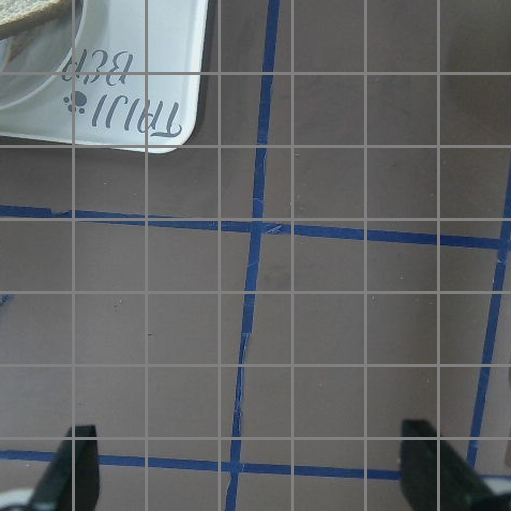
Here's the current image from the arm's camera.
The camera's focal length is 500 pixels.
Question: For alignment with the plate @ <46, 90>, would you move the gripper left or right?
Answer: left

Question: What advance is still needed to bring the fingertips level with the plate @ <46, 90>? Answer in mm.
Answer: 305

